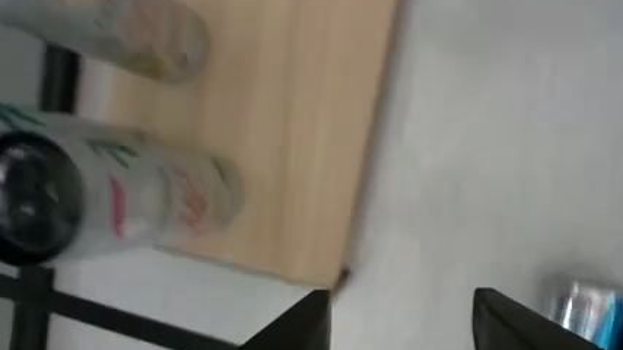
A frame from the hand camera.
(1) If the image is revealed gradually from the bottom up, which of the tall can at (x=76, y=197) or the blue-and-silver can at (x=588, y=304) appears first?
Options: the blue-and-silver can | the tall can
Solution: the blue-and-silver can
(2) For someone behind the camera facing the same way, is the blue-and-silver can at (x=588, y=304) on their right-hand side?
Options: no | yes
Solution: yes
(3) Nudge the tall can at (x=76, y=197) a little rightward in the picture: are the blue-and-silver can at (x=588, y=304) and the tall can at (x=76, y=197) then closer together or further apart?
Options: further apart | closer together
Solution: closer together
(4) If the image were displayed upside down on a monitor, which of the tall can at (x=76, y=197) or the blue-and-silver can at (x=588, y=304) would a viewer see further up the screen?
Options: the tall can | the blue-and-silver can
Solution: the blue-and-silver can
